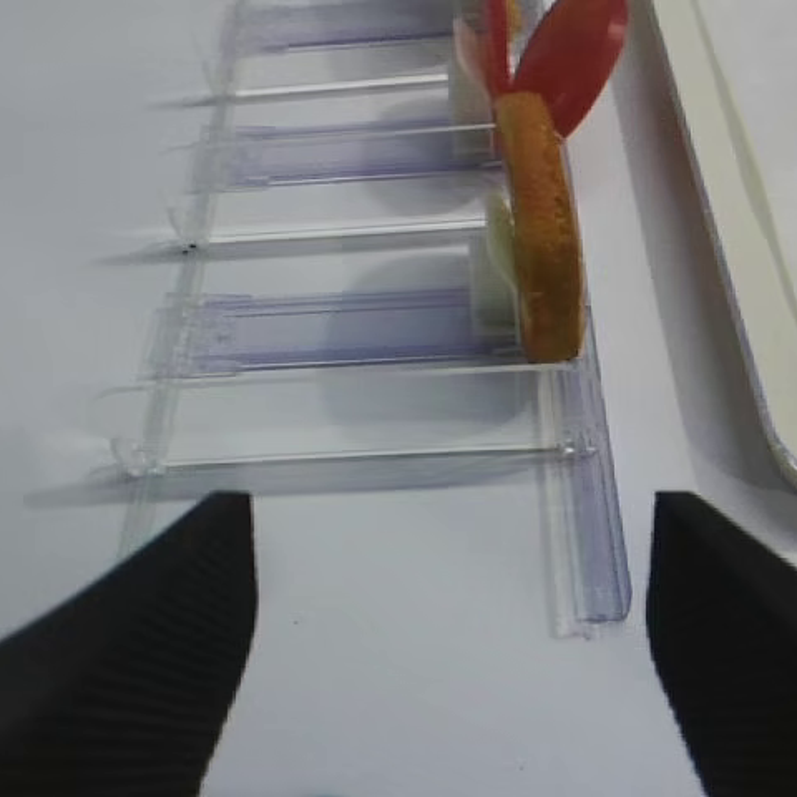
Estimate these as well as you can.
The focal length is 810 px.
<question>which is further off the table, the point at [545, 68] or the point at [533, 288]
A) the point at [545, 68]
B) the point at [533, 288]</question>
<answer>B)</answer>
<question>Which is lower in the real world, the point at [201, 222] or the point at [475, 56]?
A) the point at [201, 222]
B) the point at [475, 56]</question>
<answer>A)</answer>
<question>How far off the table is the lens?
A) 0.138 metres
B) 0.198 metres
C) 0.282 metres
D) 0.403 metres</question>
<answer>C)</answer>
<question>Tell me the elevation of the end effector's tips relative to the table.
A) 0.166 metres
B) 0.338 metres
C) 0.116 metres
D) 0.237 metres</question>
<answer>A)</answer>
